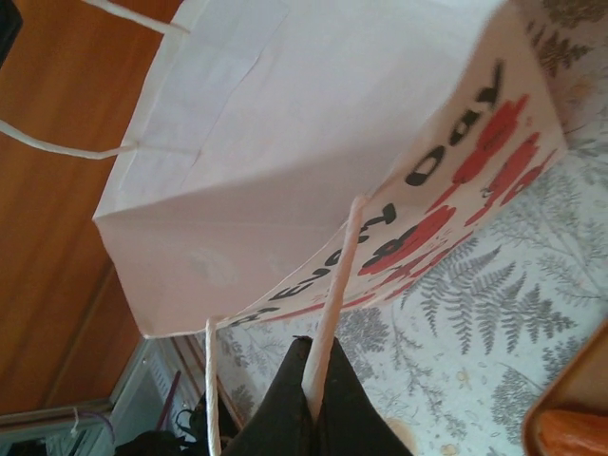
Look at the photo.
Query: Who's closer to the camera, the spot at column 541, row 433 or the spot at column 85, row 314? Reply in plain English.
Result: Between the spot at column 541, row 433 and the spot at column 85, row 314, the one closer to the camera is the spot at column 541, row 433.
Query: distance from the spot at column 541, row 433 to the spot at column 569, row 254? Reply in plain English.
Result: The straight-line distance between the spot at column 541, row 433 and the spot at column 569, row 254 is 137 millimeters.
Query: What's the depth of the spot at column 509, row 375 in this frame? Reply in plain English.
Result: Seen from the camera, the spot at column 509, row 375 lies at a depth of 301 millimeters.
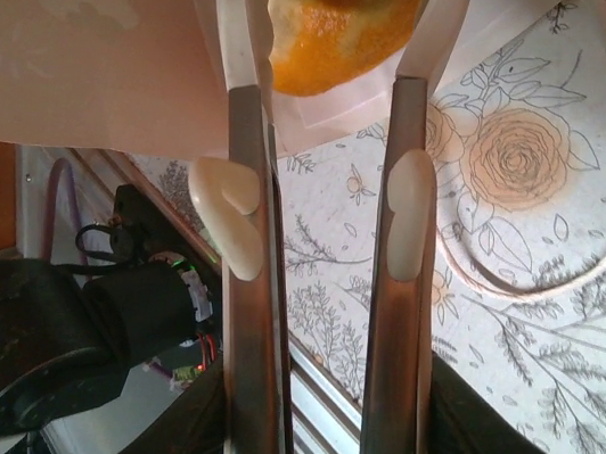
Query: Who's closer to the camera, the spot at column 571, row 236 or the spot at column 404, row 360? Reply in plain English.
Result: Between the spot at column 571, row 236 and the spot at column 404, row 360, the one closer to the camera is the spot at column 404, row 360.
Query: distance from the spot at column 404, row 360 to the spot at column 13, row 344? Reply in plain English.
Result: The straight-line distance between the spot at column 404, row 360 and the spot at column 13, row 344 is 212 millimeters.
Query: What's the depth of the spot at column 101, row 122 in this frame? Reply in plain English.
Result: Seen from the camera, the spot at column 101, row 122 lies at a depth of 155 millimeters.
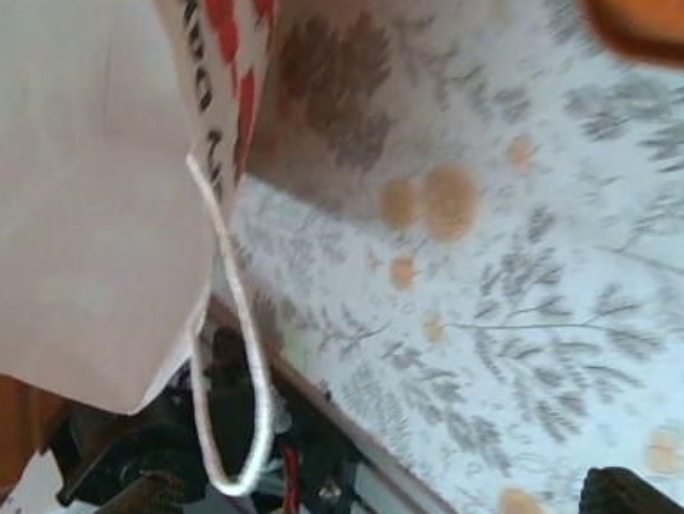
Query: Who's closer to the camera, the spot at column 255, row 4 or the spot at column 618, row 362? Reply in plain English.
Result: Between the spot at column 255, row 4 and the spot at column 618, row 362, the one closer to the camera is the spot at column 618, row 362.
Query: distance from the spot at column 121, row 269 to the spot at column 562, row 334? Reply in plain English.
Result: The straight-line distance between the spot at column 121, row 269 and the spot at column 562, row 334 is 195 millimeters.
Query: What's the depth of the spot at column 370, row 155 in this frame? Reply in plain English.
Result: Seen from the camera, the spot at column 370, row 155 lies at a depth of 399 millimeters.
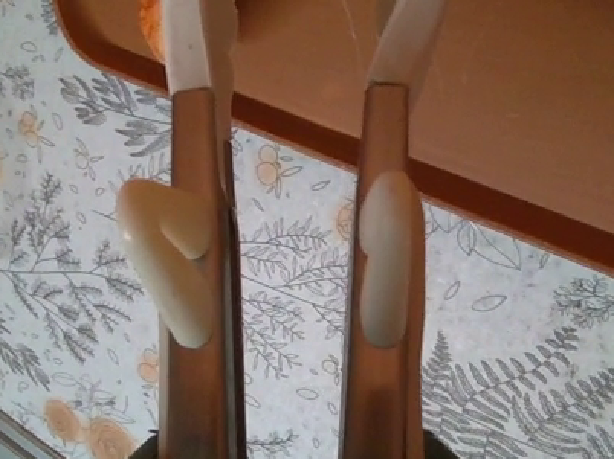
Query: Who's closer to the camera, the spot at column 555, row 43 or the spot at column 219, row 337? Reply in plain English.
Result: Between the spot at column 555, row 43 and the spot at column 219, row 337, the one closer to the camera is the spot at column 219, row 337.
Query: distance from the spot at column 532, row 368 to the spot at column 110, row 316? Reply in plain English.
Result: The straight-line distance between the spot at column 532, row 368 and the spot at column 110, row 316 is 204 millimeters.
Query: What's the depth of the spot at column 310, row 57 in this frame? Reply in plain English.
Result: Seen from the camera, the spot at column 310, row 57 lies at a depth of 222 millimeters.
